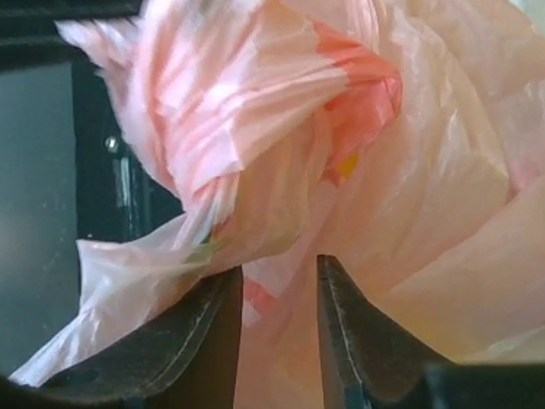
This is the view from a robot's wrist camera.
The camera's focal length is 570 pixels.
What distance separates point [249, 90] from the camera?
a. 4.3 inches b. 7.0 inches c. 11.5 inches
a
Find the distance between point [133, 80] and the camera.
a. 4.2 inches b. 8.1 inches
a
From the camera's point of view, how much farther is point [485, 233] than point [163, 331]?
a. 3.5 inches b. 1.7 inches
a
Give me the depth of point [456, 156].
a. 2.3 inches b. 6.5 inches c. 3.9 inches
b
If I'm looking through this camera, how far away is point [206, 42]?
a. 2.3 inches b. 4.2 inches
b
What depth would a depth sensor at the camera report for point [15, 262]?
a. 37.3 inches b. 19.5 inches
b
